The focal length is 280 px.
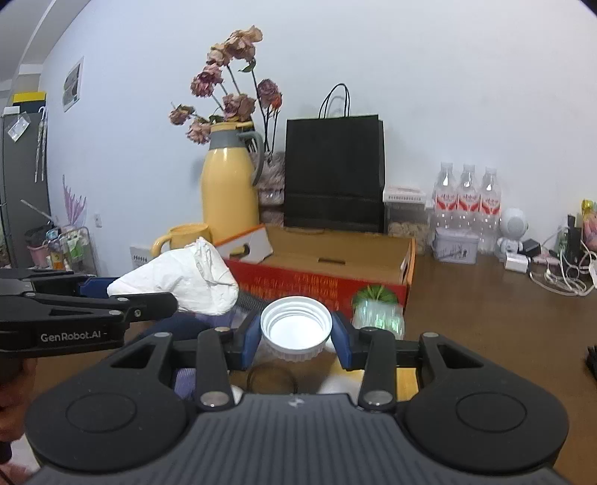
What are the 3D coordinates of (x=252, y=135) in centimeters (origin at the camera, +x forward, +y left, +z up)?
(59.4, 10.4, 25.9)

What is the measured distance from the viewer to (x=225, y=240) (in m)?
0.51

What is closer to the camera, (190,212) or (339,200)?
(339,200)

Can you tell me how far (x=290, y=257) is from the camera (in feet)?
2.03

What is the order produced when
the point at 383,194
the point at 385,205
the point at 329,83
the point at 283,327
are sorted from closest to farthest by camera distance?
the point at 283,327 < the point at 383,194 < the point at 385,205 < the point at 329,83

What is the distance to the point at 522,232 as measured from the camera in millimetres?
536

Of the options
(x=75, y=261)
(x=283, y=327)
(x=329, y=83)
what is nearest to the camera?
(x=283, y=327)

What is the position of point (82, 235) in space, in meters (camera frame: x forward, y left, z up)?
(1.445, 1.433, 0.094)

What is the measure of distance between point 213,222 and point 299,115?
0.41 metres

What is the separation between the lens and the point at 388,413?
52 mm

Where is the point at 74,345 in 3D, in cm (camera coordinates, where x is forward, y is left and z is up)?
(9.5, 10.7, -4.6)

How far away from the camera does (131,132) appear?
3.540 ft

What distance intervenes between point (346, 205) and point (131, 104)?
1160 millimetres

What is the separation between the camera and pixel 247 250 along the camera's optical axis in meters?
0.56

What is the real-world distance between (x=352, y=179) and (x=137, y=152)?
40.17 inches

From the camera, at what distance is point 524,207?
1.853 ft

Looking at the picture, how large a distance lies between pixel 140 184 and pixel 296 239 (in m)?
0.94

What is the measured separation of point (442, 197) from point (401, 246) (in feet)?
0.75

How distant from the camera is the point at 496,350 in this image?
0.27 meters

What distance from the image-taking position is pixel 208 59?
0.58 meters

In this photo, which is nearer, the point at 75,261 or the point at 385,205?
the point at 385,205

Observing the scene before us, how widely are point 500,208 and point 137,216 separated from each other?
144.8 centimetres
